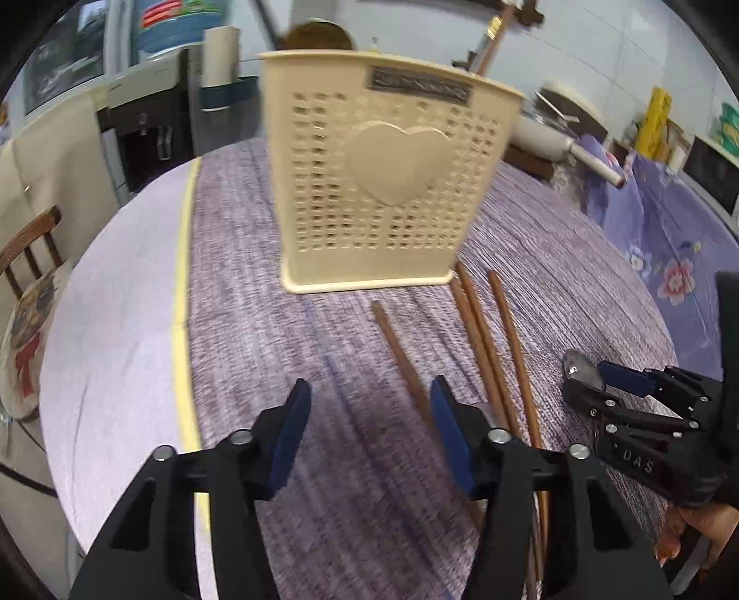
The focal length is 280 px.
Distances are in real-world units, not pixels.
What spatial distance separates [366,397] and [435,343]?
60mm

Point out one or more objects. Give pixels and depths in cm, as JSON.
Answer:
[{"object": "basket", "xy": [384, 176], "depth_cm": 13.7}]

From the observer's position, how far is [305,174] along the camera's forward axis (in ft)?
0.419

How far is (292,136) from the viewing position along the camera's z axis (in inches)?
4.33

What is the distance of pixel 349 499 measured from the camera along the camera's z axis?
11.4 centimetres

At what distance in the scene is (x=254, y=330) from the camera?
0.170 m

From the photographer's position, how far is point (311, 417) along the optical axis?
140 mm

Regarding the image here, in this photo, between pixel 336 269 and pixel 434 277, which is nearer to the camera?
pixel 336 269

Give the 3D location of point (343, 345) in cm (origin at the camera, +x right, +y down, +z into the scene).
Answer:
(-1.6, 2.2, 17.1)

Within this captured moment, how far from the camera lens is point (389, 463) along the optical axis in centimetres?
12.8

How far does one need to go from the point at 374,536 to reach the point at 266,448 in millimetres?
79

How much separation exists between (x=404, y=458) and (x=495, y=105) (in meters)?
0.190

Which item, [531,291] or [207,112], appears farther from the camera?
[207,112]

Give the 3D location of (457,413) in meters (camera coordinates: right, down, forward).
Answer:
(0.030, 0.036, 0.090)

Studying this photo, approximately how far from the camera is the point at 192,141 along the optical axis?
0.519m

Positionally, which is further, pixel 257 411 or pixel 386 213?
pixel 386 213

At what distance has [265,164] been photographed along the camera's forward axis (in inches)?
13.22

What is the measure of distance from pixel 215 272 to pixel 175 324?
0.181 ft
